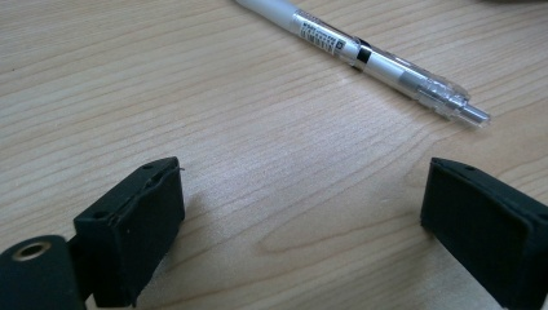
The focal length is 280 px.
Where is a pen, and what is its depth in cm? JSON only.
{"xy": [440, 94], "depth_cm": 11.4}
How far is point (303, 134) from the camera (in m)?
0.116
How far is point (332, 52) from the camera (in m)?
0.132
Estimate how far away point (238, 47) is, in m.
0.140
